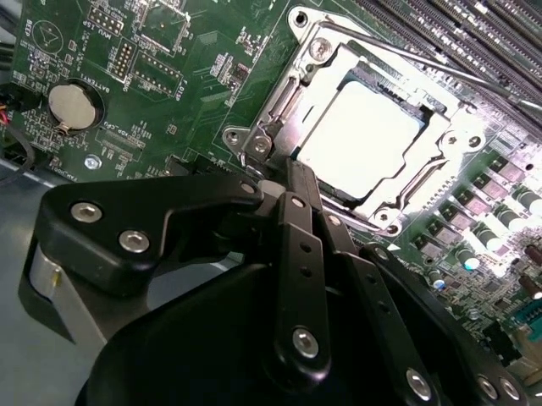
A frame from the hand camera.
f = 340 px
**Question:** How far does the spot at (329,178) lie from the point of view of this shot (inches)? Format: JSON
**Answer:** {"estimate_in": 6.1}

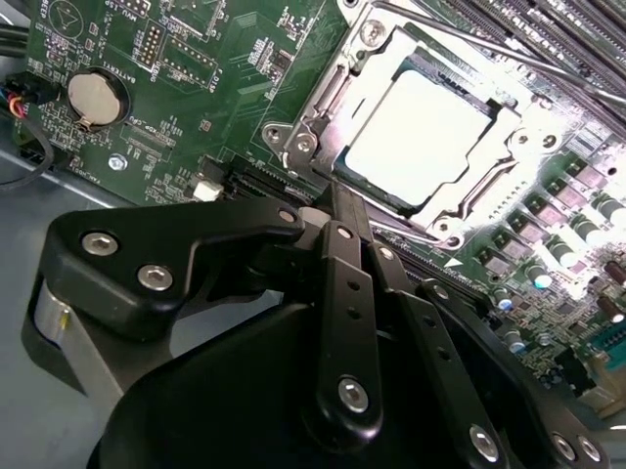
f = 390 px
**Question:** How far does the spot at (500,318) lie from the point of view of this shot (inches)? Format: JSON
**Answer:** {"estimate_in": 7.7}

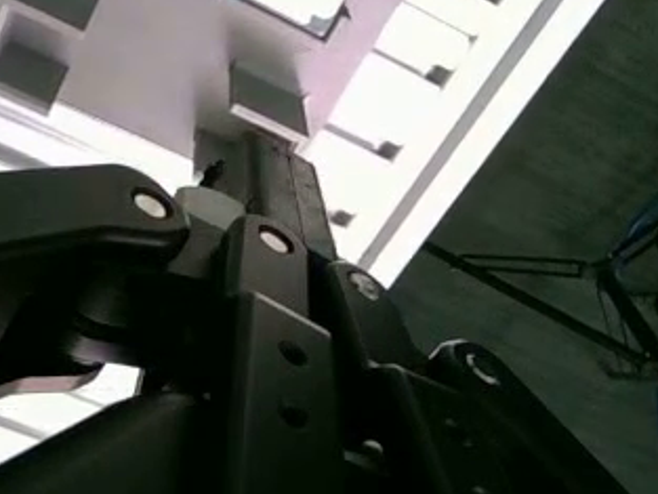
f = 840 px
**Question:** How far does the spot at (404,379) lie from the point of view of this shot (inches)? Format: JSON
**Answer:** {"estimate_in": 4.1}

